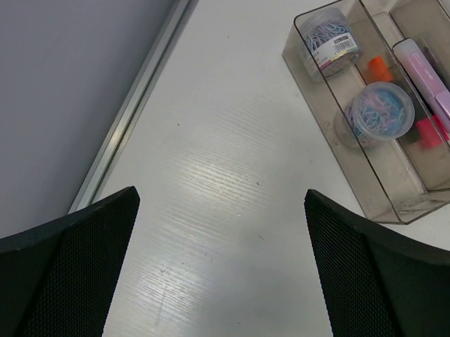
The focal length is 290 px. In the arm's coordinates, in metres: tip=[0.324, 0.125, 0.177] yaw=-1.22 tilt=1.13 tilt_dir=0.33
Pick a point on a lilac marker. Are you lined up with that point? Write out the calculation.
Lilac marker: at (433, 90)
Spot straight below the gripper: (220, 214)
Gap right in the picture ≈ 0.235 m
Gap up in the picture ≈ 0.136 m
Picture right, in the arm's axes = (cos(yaw), sin(yaw)) = (cos(-1.22), sin(-1.22)) = (0.344, -0.939)
Picture up, in the arm's axes = (-sin(yaw), cos(yaw)) = (0.939, 0.344)
Move = gap right · picture right + gap up · picture up = 0.235 · (0.344, -0.939) + 0.136 · (0.939, 0.344) = (0.209, -0.174) m
Goal = tip + move = (0.324, 0.125) + (0.209, -0.174) = (0.533, -0.049) m
Distance to move = √(0.209² + (-0.174)²) = 0.272 m
Lined up (within 0.02 m)? 0.272 ≥ 0.02, so no
